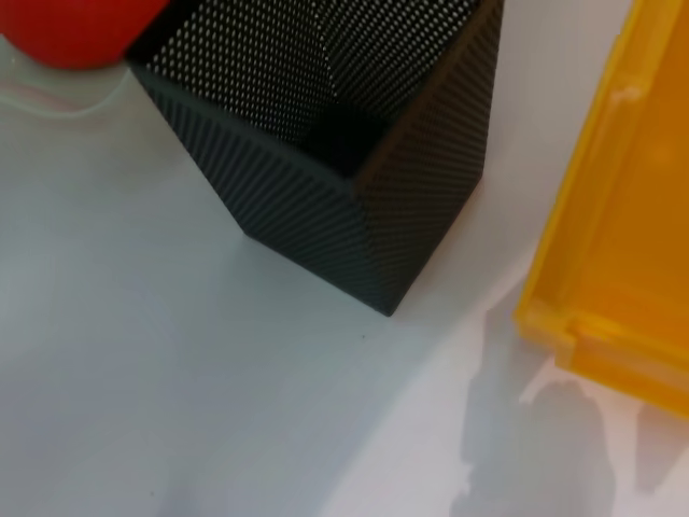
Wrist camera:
(1) how far away is the spot at (x=185, y=344) from the camera in this shot
Use inches.
Solution: 9.9 inches, roughly.
(2) What depth would a depth sensor at the camera report for the spot at (x=578, y=383)? Use inches.
Solution: The depth is 8.9 inches.
(3) Where along the depth axis is the spot at (x=498, y=317), counting from the camera? Use inches.
Solution: It's 9.4 inches away.
(4) Compared with the spot at (x=325, y=191), is the spot at (x=548, y=493) closer to the camera? Answer yes or no.
Solution: no
(5) Estimate the camera's range to the spot at (x=248, y=260). Use inches.
Solution: About 10.2 inches.
(6) distance camera the spot at (x=57, y=23)
Use inches.
Solution: Somewhere near 10.9 inches.
(7) How far would I have to move to get from the spot at (x=248, y=260) to the spot at (x=498, y=317) in a straight line? Use inches.
Solution: Approximately 3.9 inches.
